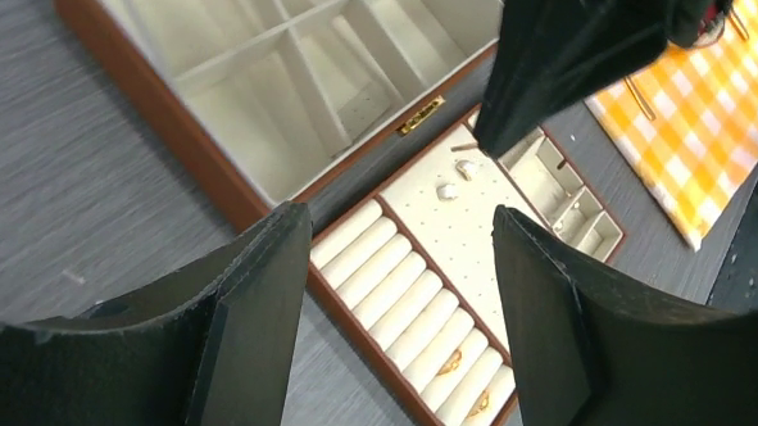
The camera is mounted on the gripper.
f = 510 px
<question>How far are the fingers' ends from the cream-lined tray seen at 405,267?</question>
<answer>0.159 m</answer>
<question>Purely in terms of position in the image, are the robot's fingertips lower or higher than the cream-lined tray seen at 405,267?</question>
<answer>higher</answer>
